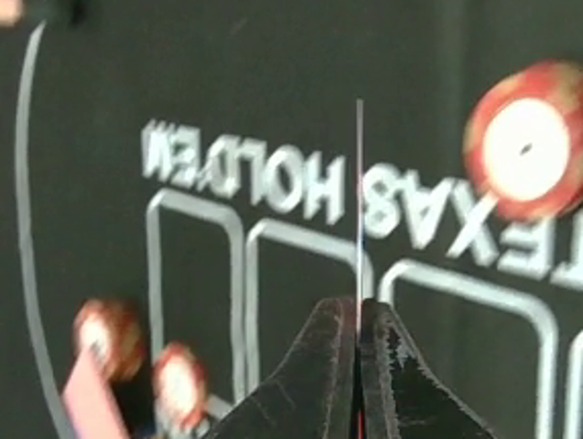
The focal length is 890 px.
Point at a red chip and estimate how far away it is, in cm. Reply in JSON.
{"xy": [545, 123], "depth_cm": 23.5}
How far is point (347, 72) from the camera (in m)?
0.31
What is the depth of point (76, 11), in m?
0.45
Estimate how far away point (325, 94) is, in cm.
31.9
